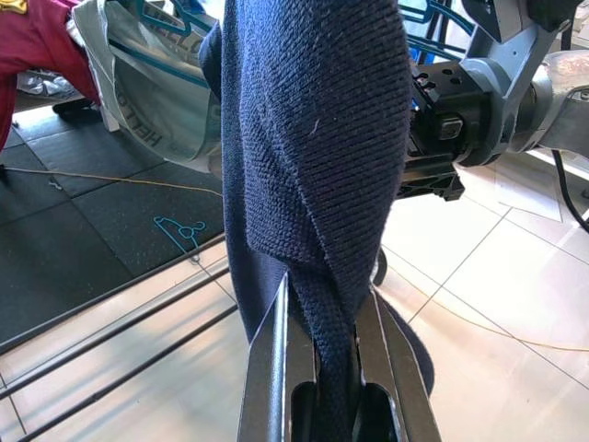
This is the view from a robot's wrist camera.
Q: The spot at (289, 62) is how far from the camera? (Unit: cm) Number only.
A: 7
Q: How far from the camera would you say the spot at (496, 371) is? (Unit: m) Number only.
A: 1.05
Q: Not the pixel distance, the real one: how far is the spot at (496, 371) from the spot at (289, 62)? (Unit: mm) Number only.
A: 1226
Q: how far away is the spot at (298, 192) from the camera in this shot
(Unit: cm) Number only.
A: 7
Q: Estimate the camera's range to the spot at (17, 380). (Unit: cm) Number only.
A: 89
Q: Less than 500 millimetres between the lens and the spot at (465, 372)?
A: Nope
